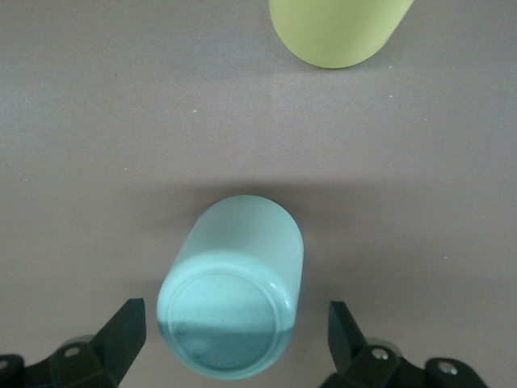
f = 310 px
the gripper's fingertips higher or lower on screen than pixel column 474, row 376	higher
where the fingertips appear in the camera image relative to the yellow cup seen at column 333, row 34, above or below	below
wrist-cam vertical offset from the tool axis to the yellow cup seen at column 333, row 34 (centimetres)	13.6 up
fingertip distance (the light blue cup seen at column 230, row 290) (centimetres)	5.0
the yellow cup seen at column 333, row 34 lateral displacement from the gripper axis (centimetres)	4.4 to the right
